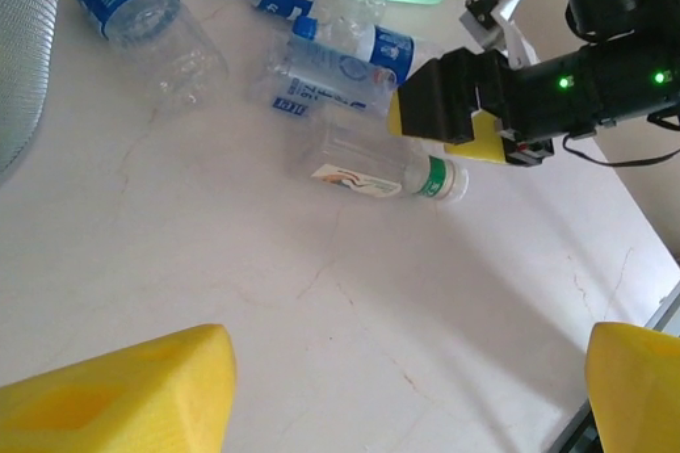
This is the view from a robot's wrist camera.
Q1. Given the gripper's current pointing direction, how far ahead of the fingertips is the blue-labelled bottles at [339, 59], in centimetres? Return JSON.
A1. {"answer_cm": 36.7}

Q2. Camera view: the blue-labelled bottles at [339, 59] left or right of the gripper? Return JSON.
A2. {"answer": "left"}

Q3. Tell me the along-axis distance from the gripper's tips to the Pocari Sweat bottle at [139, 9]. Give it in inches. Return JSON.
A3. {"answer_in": 12.2}

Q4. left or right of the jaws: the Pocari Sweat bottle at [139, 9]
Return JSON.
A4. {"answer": "left"}

